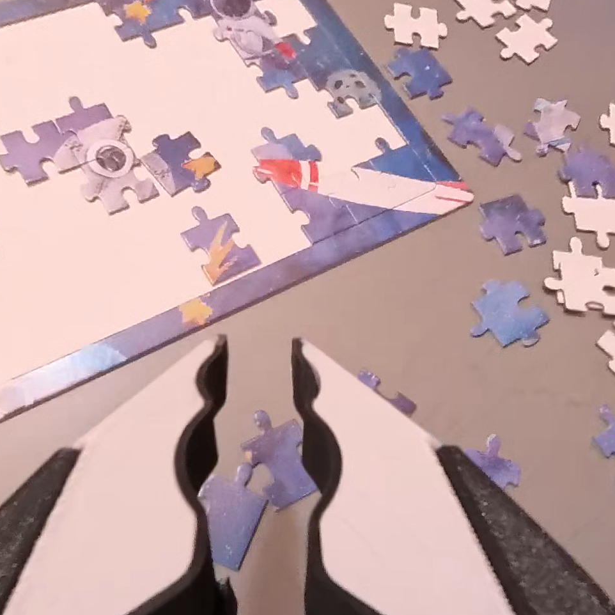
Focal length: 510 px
How far from the camera would you say the spot at x=389, y=583 is?
Answer: Estimated at 66mm.
The spot at x=164, y=576 vs the spot at x=55, y=159, which is nearer the lens?
Answer: The spot at x=164, y=576 is closest.
Seen from the camera, which is farther off, the spot at x=128, y=272 or the spot at x=250, y=592?
Answer: Farther: the spot at x=128, y=272
How much farther away does the spot at x=291, y=250 sit than the spot at x=252, y=482?
Answer: Depth difference is 56mm.
I want to know how far the spot at x=291, y=250 is from the spot at x=252, y=482.
Answer: They're about 117mm apart.
How far apart, point to point, are the spot at x=389, y=583 and the spot at x=164, y=576?
Answer: It comes to 31mm.
